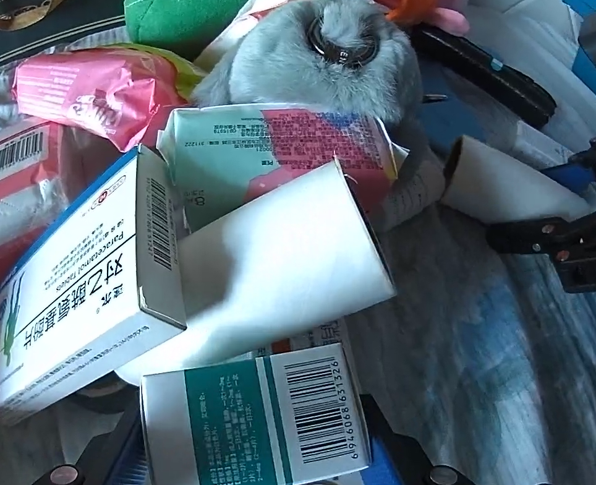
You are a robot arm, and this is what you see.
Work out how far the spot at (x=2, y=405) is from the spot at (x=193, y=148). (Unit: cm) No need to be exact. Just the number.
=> 12
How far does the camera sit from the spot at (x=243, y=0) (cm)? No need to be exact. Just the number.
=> 21
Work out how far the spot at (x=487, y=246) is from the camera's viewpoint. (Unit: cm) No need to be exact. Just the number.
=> 21
